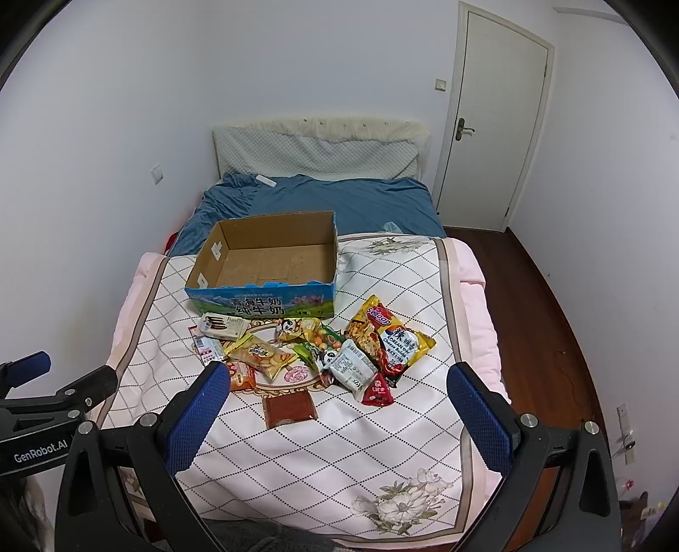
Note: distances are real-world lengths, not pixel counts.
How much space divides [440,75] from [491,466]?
1933 millimetres

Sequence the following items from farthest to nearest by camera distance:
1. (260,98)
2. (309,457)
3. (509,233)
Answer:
(509,233), (260,98), (309,457)

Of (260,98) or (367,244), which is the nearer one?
(367,244)

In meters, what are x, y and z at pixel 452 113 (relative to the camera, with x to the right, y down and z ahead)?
(0.783, -1.192, 1.404)

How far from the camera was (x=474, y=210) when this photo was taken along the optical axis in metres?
2.02

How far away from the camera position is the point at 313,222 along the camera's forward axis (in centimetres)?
66.7

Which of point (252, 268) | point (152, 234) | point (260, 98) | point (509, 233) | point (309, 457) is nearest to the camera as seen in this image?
point (309, 457)

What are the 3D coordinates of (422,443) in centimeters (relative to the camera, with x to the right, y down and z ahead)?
(14.1, 27.0, 36.8)

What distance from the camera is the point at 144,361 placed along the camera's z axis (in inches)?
18.58

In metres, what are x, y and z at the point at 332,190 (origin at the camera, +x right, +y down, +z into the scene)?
(-0.048, -0.600, 1.585)

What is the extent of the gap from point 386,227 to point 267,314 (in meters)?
0.79

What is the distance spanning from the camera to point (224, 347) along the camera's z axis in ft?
1.70

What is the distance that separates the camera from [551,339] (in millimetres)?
1319

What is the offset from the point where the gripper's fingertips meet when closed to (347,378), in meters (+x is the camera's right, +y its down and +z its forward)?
(0.011, 0.124, 0.298)

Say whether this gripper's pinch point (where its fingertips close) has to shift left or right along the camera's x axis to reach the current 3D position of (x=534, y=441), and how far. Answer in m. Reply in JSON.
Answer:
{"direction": "right", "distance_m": 0.060}

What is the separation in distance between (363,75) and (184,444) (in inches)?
72.22

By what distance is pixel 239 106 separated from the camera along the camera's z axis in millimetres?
1359

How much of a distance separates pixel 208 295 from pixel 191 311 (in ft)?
0.35

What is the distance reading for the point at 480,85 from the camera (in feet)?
3.95

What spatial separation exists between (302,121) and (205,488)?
5.988 ft

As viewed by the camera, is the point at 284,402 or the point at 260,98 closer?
the point at 284,402

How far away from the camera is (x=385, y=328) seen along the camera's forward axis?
472mm

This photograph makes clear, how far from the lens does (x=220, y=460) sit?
336 mm

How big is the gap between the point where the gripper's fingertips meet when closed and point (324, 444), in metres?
0.34

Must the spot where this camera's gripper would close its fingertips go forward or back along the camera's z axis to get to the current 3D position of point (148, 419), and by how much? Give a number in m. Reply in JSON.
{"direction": "back", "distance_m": 0.067}

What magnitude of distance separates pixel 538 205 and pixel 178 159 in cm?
257.7
